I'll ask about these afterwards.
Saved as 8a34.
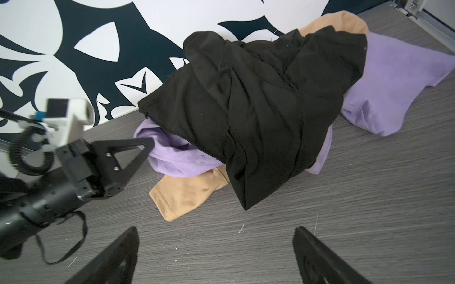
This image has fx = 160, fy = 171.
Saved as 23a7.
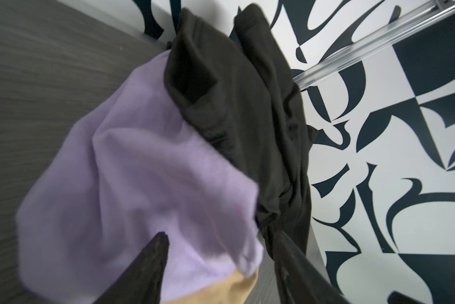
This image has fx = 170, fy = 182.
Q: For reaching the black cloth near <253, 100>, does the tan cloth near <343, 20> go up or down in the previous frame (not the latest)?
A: Down
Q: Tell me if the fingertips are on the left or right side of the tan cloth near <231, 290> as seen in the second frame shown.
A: Left
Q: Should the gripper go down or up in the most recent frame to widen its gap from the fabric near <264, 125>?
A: Down
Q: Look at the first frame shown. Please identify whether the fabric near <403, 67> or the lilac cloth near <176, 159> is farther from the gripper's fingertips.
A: The fabric
